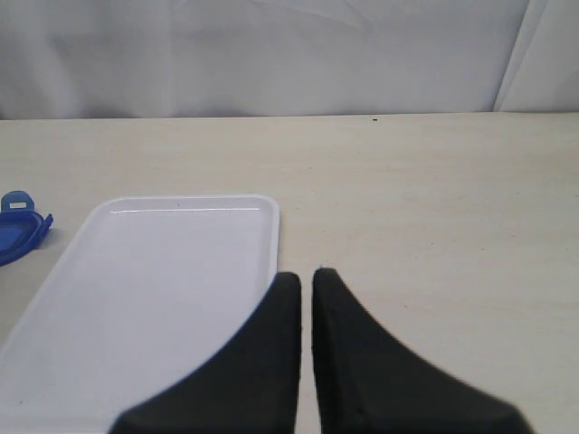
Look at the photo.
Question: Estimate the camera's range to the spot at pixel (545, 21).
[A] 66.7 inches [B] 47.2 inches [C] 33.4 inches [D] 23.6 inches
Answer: D

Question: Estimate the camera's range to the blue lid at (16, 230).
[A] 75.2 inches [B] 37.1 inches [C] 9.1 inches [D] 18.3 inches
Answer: D

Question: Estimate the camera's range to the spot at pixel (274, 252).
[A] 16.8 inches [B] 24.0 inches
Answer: A

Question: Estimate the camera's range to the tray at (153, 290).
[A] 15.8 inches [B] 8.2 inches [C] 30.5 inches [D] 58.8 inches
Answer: A

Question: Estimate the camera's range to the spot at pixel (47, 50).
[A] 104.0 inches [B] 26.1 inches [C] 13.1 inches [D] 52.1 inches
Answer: B

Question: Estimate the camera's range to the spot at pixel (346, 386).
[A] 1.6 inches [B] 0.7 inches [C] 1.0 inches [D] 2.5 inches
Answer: D

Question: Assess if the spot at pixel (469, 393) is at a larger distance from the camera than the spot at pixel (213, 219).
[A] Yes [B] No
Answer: B

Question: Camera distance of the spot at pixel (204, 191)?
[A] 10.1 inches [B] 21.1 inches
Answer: B

